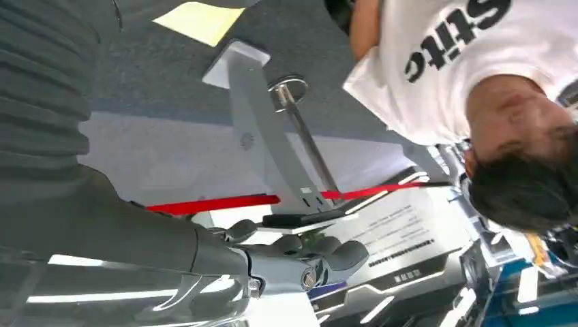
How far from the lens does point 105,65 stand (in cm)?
135.3

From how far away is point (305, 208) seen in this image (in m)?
1.289

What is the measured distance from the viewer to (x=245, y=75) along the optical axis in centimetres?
157.3

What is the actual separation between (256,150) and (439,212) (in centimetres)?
683.0

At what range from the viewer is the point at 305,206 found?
1.299 metres

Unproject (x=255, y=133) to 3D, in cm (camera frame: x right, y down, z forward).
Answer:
(-16.3, -15.9, 144.0)

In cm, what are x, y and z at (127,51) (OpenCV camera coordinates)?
(-73.6, -52.2, 133.3)

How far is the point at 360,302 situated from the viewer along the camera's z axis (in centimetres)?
803.7

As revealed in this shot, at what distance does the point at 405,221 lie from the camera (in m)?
7.363

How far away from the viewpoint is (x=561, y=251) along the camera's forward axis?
1.562 meters

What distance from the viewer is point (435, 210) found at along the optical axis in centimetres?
706.0

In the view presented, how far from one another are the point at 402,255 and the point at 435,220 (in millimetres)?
1244

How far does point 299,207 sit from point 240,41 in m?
0.928

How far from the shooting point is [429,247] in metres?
7.144

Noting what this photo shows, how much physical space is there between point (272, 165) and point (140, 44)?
0.813 metres

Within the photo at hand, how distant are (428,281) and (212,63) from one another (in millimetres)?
7541

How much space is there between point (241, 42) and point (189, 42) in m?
0.271

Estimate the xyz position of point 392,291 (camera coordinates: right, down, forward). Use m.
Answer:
(2.672, 3.283, 7.622)
